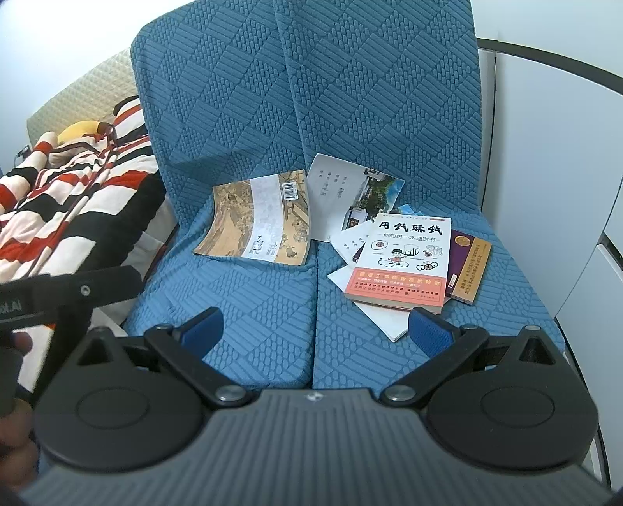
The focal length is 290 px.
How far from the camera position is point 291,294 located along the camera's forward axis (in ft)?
1.523

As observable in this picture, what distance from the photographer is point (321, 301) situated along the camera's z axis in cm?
44.6

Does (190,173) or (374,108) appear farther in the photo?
(190,173)

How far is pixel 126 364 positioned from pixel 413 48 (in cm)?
54.8

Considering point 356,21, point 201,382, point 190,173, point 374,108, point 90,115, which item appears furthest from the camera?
point 90,115

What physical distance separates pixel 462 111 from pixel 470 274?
297 mm

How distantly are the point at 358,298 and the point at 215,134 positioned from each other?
43.0 centimetres

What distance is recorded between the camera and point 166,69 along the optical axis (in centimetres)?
46.0

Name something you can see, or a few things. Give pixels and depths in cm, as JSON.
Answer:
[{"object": "painted-cover book", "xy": [259, 230], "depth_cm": 56.7}, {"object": "blue seat cushions", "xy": [265, 304], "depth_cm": 45.9}]

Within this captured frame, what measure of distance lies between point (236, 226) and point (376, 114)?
0.357m

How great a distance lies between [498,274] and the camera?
16.46 inches

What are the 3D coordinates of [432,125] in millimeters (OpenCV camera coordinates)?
(212, -232, 473)

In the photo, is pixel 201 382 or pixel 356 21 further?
pixel 356 21

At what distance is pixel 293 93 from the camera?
0.452 meters

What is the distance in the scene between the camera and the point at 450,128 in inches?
18.47

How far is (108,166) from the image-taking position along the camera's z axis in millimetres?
747

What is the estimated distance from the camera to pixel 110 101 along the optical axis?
1.217 m

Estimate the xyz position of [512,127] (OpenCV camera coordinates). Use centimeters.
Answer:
(38.6, -24.4, 44.4)
